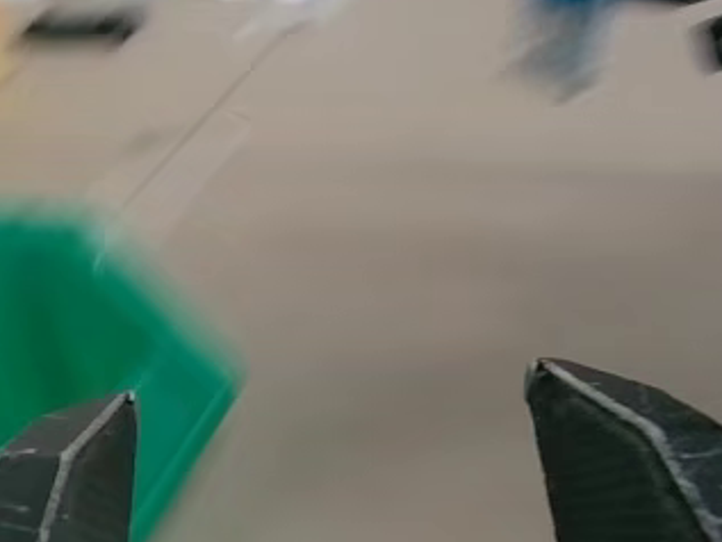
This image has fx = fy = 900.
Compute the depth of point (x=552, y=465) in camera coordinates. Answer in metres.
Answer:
Looks like 0.10 m.
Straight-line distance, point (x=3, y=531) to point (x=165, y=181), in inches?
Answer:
Roughly 14 in in a straight line.
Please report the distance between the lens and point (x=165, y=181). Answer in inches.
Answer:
17 in, roughly.
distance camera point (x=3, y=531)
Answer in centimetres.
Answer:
Estimated at 6 cm.
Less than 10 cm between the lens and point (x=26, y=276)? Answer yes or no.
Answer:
No
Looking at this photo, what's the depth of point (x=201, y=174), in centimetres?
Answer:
Approximately 42 cm.
